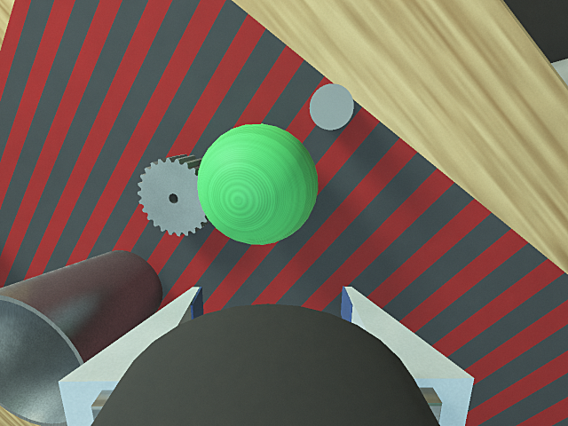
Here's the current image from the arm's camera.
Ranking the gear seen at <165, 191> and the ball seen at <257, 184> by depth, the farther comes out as the gear.
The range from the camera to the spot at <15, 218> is 0.263 m.
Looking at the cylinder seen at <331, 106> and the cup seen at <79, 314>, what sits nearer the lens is the cylinder.
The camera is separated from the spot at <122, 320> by 0.198 m.
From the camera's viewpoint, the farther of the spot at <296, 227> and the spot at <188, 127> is the spot at <188, 127>.
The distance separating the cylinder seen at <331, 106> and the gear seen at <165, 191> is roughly 0.119 m.
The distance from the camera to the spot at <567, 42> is 0.685 m.
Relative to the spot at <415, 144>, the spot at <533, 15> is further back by 0.532 m.
